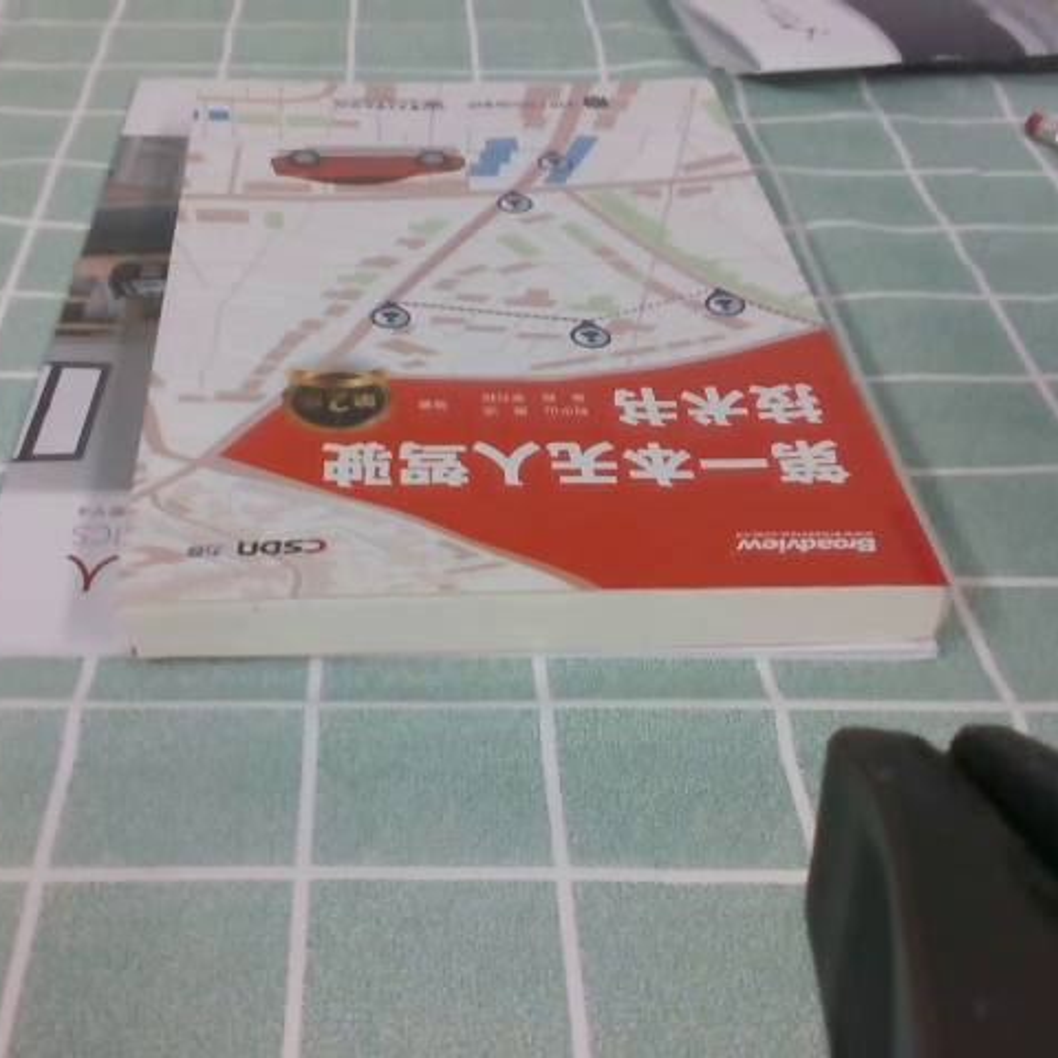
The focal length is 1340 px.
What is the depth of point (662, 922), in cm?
24.9
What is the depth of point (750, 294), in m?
0.373
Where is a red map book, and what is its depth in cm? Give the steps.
Pixel: (492, 375)
Edge pixels: (154, 375), (848, 365)
Size in the image = sqrt((848 - 154)^2 + (375 - 365)^2) = 694 px
Real size ≈ 18.1 cm
Depth = focal length * real size / size in the image = 1340 * 18.1 / 694 = 34.9 cm
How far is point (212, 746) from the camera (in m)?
0.284
